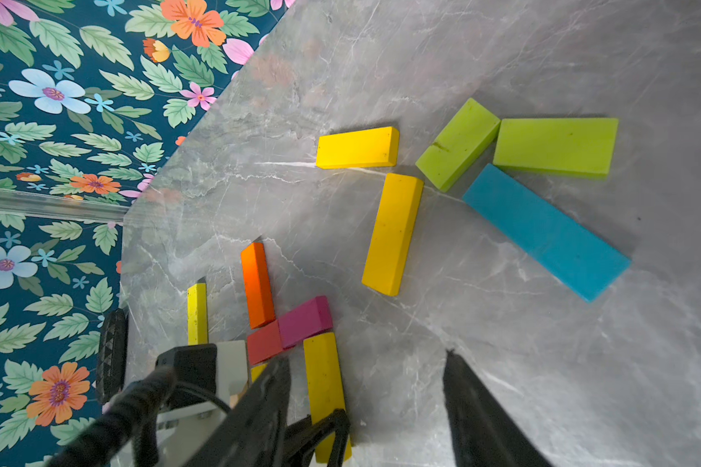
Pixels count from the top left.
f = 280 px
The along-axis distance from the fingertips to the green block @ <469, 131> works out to 5.6 inches.
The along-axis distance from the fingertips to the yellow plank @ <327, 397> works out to 3.4 inches.
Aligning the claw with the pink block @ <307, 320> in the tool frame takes 1.8 inches left and 4.7 inches down.
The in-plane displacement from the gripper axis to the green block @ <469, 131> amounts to 3.2 inches right and 1.8 inches up.
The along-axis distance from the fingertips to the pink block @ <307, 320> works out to 5.3 inches.
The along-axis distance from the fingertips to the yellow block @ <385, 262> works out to 4.8 inches.
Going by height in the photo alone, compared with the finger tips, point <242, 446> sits lower.
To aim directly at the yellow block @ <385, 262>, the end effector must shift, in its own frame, down.
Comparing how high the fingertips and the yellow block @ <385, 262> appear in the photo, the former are lower.
